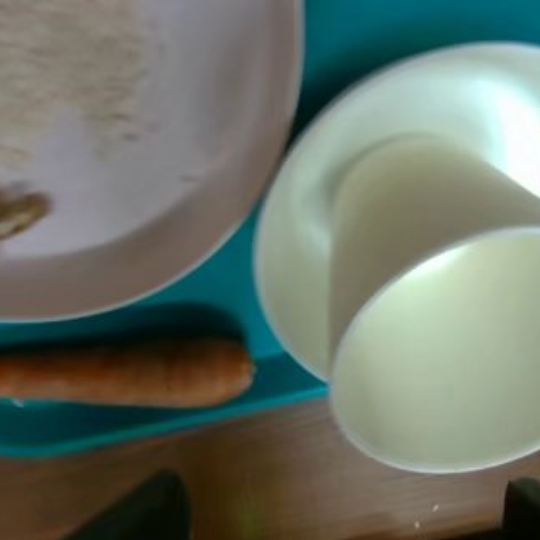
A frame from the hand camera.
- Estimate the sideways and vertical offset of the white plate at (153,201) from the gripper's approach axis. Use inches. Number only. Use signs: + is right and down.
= [-2.6, -0.9]
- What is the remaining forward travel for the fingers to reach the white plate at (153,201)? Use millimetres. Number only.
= 111
